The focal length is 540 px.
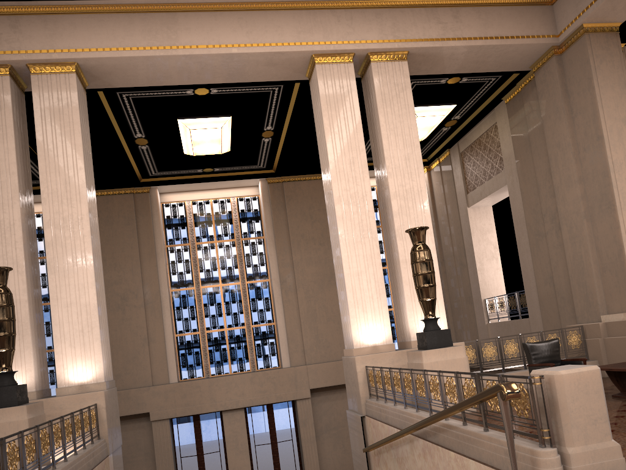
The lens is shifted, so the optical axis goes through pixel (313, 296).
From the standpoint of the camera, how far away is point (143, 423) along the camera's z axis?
15112 millimetres

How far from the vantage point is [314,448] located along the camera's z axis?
15246 mm

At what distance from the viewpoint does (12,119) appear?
28.4ft

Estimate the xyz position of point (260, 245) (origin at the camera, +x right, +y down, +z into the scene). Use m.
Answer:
(-1.63, -1.59, 16.56)

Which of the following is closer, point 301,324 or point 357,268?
point 357,268

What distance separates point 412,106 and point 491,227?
6307 millimetres

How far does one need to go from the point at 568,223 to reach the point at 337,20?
19.2 ft

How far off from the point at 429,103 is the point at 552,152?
10.6ft

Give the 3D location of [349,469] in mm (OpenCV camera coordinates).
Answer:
(1075, 5085, 15923)

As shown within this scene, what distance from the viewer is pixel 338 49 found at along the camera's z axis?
955 centimetres

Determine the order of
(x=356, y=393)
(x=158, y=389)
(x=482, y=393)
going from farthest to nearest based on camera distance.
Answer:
(x=158, y=389)
(x=356, y=393)
(x=482, y=393)

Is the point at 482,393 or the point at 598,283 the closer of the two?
the point at 482,393

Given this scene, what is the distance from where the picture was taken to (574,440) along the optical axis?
395 centimetres

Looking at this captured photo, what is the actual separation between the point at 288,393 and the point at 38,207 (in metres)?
8.98

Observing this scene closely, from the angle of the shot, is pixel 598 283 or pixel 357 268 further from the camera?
pixel 598 283

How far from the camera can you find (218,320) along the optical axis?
52.9 feet

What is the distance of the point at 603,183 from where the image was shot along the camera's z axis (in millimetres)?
9767

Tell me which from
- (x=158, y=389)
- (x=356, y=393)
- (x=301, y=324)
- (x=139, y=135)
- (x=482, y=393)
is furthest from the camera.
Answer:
(x=301, y=324)

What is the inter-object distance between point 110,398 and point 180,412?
6.27 metres

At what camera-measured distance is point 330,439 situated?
1593cm

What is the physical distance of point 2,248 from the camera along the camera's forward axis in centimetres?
844

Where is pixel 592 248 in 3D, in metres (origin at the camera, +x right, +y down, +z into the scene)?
(5.25, -0.92, 10.12)

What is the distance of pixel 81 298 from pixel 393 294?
17.6 ft
